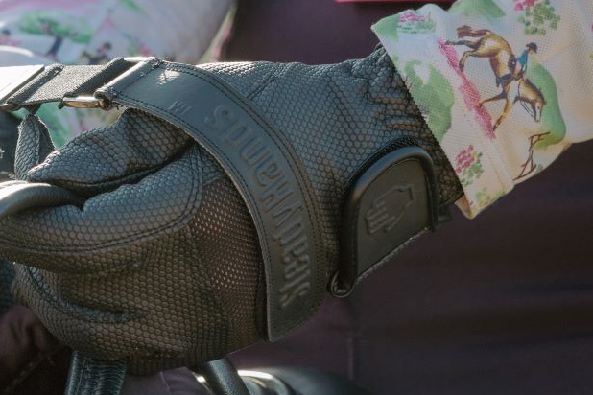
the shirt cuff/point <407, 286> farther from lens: point <407, 286>
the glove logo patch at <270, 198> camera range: 69.8 centimetres
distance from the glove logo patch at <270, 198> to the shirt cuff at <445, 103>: 8.6 centimetres
